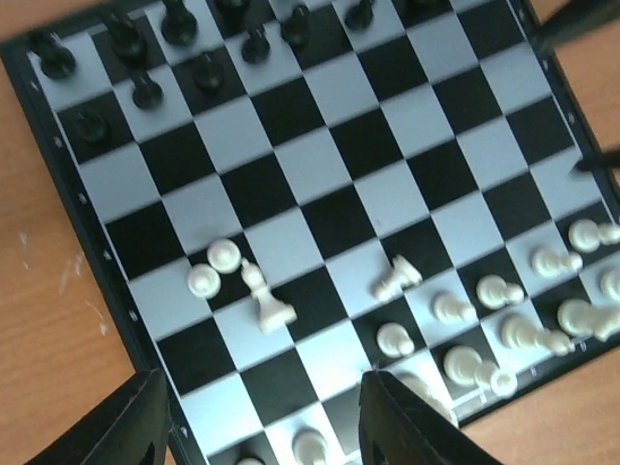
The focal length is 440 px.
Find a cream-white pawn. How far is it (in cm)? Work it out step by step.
Pixel: (580, 318)
Edges: (589, 335), (594, 305)
Size in the image = √((594 − 589)² + (335 − 305)²) = 30 px
True size ≈ 1.5 cm
Depth = focal length × true size / size in the image = 440 × 1.5 / 30 = 22.0 cm
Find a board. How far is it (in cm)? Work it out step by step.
Pixel: (418, 137)
Edges: (104, 295), (570, 89)
Size in the image = √((570 − 104)² + (295 − 89)²) = 510 px
True size ≈ 27.8 cm
Depth = focal length × true size / size in the image = 440 × 27.8 / 510 = 24.0 cm
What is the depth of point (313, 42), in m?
0.237
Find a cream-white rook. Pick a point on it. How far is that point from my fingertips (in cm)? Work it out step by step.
Where the fingertips would meet: pixel (265, 398), depth ≈ 9.5 cm
Cream-white rook: pixel (521, 333), depth ≈ 22.4 cm
Ahead = object depth − fingertip depth = 22.4 − 9.5 = 12.9 cm
Right of the fingertips ≈ 13.2 cm
Down from the fingertips ≈ 1.4 cm
Distance = √(ahead² + right² + down²) = √(12.9² + 13.2² + 1.4²) = 18.5 cm
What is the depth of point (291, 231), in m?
0.230
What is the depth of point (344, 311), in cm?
22.9
